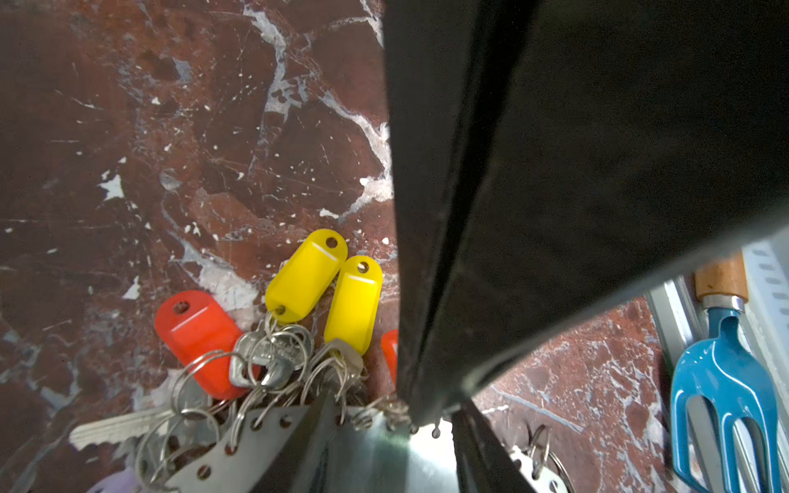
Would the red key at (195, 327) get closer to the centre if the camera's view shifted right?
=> no
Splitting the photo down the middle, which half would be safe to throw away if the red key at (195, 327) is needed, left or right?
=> right
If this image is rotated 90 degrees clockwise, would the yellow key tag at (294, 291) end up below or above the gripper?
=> above
